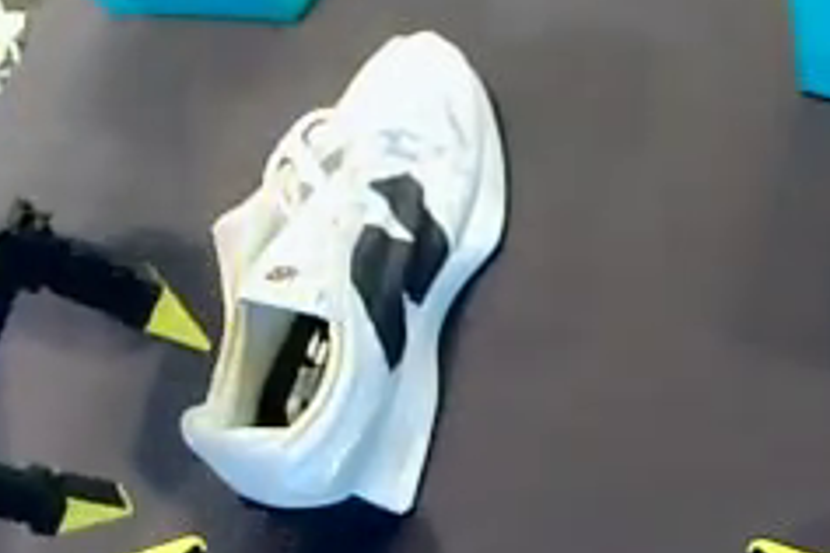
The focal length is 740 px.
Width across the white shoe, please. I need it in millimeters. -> 139 millimetres.
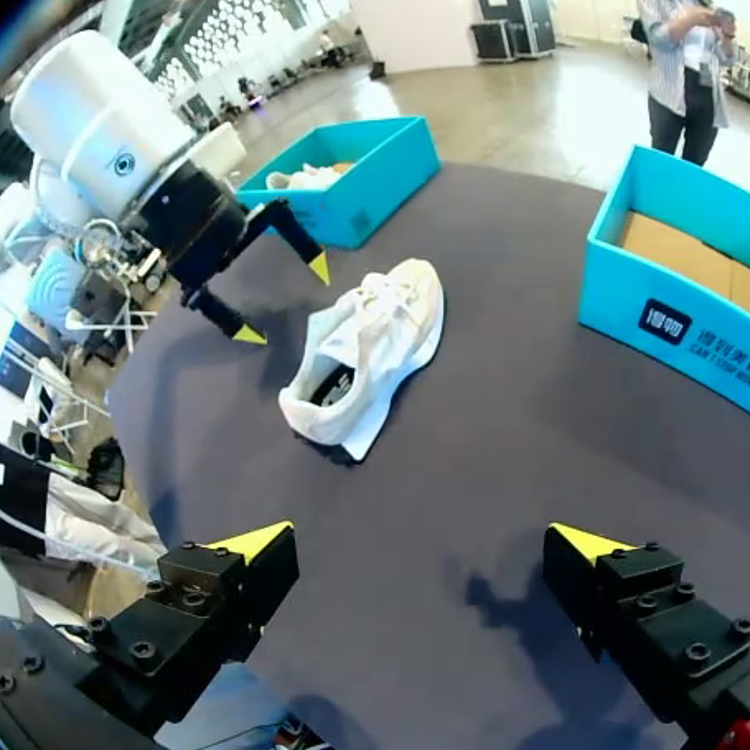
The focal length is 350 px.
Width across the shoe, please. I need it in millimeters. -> 140 millimetres.
